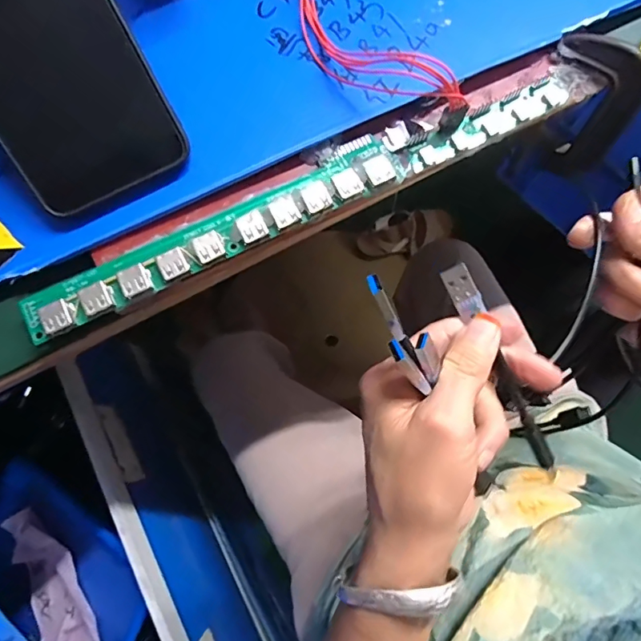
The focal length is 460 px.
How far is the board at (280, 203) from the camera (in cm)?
24.1
